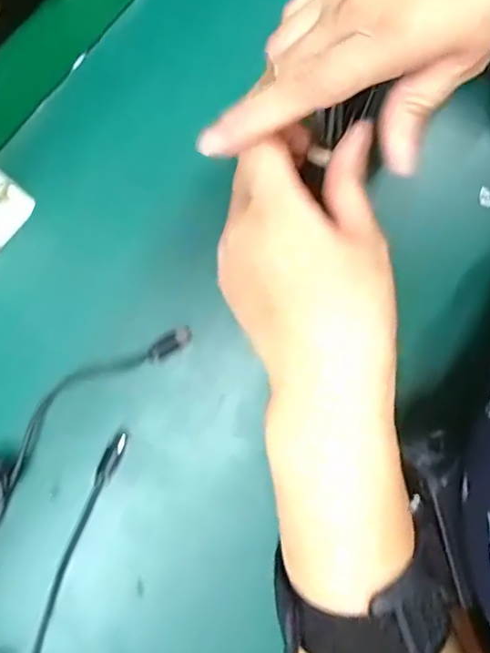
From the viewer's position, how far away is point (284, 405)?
25.0cm

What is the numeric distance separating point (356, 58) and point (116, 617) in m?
0.34

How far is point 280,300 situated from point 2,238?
0.21 meters

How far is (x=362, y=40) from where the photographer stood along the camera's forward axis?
0.20 metres

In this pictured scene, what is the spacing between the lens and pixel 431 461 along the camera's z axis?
275mm

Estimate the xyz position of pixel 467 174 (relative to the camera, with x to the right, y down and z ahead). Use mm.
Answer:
(141, -98, 356)

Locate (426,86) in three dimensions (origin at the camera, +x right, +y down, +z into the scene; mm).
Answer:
(72, -96, 216)

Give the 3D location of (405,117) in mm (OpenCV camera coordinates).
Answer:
(64, -84, 220)

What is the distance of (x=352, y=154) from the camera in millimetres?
240

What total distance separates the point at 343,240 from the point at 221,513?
220mm

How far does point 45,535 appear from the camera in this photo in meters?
0.37

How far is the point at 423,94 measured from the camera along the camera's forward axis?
8.54 inches

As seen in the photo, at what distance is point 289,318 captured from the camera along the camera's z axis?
9.32 inches

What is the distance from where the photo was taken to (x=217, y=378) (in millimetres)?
369

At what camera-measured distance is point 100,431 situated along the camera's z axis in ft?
1.21

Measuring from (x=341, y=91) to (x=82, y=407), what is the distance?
0.24m
